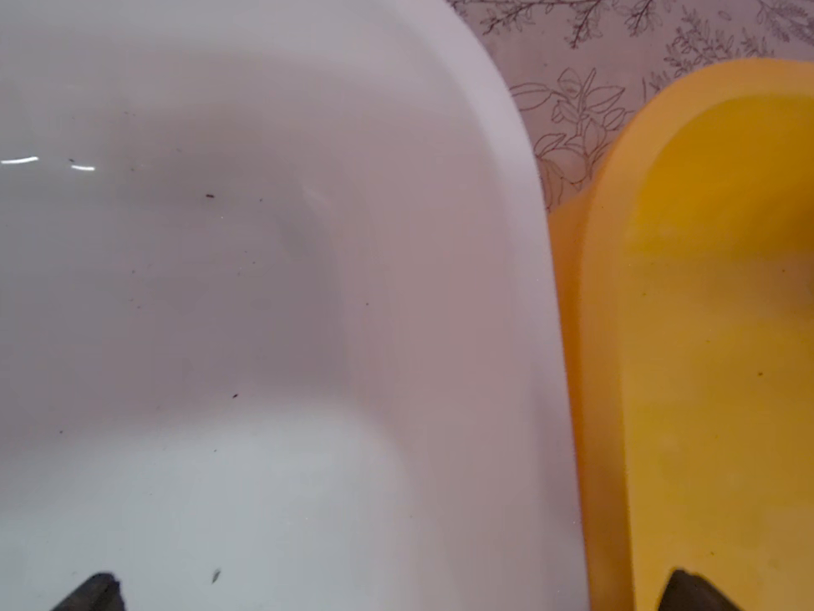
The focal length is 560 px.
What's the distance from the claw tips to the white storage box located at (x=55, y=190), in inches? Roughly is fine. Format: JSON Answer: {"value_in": 5}
